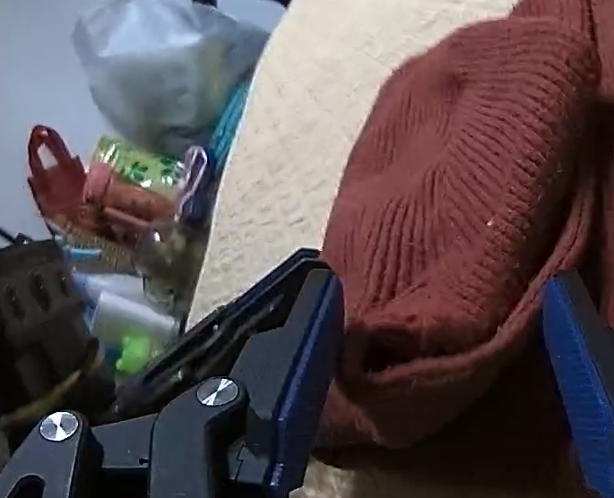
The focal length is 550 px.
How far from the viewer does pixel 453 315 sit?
0.140 metres

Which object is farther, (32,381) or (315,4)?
(315,4)

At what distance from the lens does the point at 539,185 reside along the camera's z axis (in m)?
0.137

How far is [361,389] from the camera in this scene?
0.154 m

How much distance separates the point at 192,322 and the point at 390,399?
1.650ft

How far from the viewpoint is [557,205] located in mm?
138

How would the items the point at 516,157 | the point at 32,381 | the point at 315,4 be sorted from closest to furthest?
the point at 516,157
the point at 32,381
the point at 315,4

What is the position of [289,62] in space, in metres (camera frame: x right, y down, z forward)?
(-0.027, -0.236, 0.682)

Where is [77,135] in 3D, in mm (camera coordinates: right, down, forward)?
(-489, -211, 1074)

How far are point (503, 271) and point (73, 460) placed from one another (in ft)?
0.360

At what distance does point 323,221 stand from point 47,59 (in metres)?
0.969

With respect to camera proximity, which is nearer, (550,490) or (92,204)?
(550,490)

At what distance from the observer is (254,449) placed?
8.3 centimetres

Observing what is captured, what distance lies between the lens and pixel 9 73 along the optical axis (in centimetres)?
102.1

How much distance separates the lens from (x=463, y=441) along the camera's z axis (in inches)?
7.22

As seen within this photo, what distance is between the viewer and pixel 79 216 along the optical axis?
38.05 inches

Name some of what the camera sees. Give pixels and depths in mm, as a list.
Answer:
- plastic bag (156, 66): 980 mm

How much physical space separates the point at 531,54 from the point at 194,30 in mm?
930
